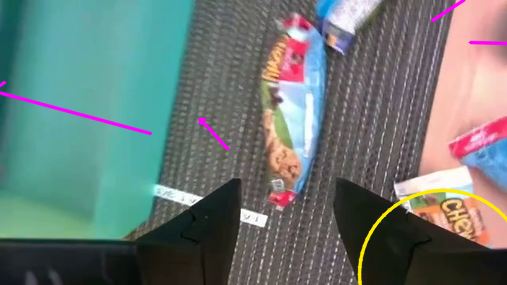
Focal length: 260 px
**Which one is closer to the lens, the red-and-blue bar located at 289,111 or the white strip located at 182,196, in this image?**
The red-and-blue bar.

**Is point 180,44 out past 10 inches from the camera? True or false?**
False.

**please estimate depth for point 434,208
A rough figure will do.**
6 inches.

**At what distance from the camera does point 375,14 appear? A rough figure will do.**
7 inches.

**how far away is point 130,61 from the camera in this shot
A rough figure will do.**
9 inches.

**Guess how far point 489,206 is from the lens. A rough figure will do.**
7 inches.

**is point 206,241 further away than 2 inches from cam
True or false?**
True.

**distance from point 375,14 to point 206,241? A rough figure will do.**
8 inches.

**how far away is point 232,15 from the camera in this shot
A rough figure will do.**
8 inches.

